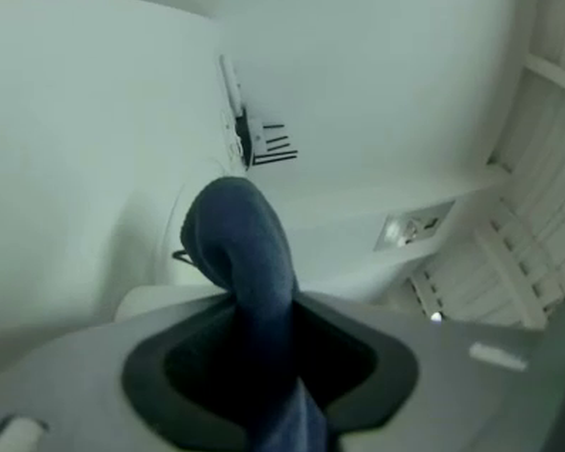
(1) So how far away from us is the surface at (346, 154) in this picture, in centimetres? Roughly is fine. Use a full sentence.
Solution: The range from the camera to the surface at (346, 154) is 116 centimetres.
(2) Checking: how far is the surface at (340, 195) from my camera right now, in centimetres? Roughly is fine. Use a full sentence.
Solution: In camera coordinates, the surface at (340, 195) has a depth of 136 centimetres.
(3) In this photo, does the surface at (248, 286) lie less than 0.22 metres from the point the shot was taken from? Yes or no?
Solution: yes
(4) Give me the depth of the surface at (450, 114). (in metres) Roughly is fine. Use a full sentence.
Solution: The surface at (450, 114) appears at a camera distance of 1.02 metres.
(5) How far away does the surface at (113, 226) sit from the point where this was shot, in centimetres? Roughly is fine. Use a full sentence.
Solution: The distance between the lens and the surface at (113, 226) is 12 centimetres.
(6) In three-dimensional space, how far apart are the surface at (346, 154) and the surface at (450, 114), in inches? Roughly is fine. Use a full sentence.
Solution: A straight line from the surface at (346, 154) to the surface at (450, 114) would be 28 inches long.
